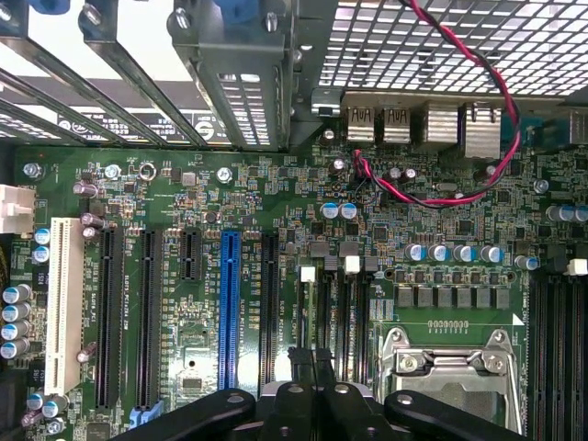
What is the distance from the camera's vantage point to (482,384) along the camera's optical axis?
0.612ft

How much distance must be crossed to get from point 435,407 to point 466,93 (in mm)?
132

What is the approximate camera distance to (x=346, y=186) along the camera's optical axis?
195mm

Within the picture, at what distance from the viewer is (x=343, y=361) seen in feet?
0.627

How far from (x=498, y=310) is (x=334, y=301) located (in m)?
0.090

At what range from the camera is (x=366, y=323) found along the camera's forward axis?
0.190 m

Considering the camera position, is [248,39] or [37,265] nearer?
[248,39]

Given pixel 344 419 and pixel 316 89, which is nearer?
pixel 344 419

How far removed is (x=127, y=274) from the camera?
0.622ft

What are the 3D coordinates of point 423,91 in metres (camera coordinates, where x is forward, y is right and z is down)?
(0.160, 0.058, -0.059)

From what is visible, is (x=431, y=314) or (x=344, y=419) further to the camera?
(x=431, y=314)

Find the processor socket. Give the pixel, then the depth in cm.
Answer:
(450,382), 18.6 cm

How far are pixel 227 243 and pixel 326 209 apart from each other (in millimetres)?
53

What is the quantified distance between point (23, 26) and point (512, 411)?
257 mm

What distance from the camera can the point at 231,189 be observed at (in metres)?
0.193

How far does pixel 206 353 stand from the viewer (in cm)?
19.1

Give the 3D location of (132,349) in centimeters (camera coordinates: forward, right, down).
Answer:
(18.9, -8.5, 6.6)

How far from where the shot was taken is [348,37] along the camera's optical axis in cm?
11.6
